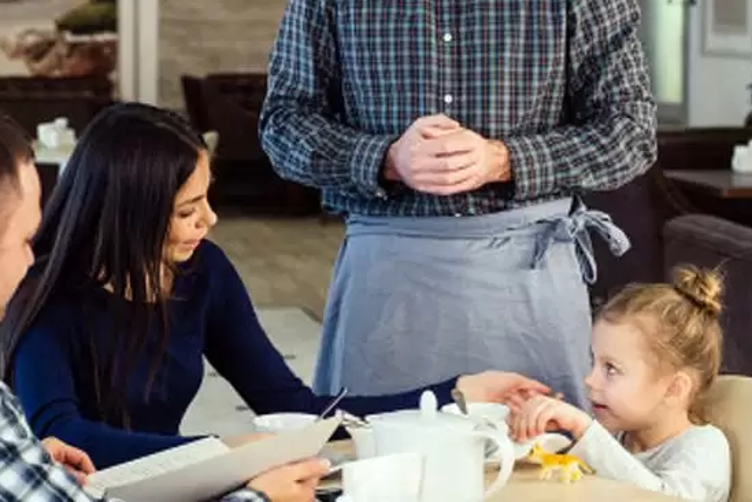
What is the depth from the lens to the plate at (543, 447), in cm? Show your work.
Edges: (514, 450), (571, 439)
True size across the line of sight ≈ 7.5 cm
Size in pixels = √((571 − 514)² + (450 − 439)²) = 58 px
Focal length ≈ 2240 px
Distance = focal length × true size ÷ size in pixels = 2240 × 7.5 ÷ 58 = 289.7 cm
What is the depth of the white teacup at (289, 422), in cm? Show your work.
Edges: (253, 425), (318, 417)
True size across the line of sight ≈ 8.4 cm
Size in pixels = √((318 − 253)² + (425 − 417)²) = 65 px
Distance = focal length × true size ÷ size in pixels = 2240 × 8.4 ÷ 65 = 289.5 cm
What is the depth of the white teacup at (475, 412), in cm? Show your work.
Edges: (441, 407), (508, 422)
True size across the line of sight ≈ 8.4 cm
Size in pixels = √((508 − 441)² + (422 − 407)²) = 69 px
Distance = focal length × true size ÷ size in pixels = 2240 × 8.4 ÷ 69 = 272.7 cm
